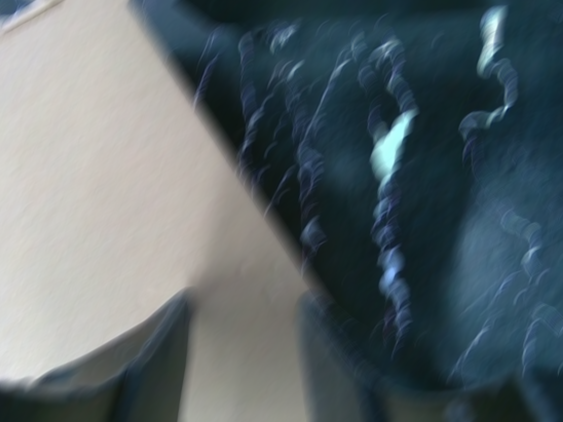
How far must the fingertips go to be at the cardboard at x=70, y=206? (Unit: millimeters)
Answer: 78
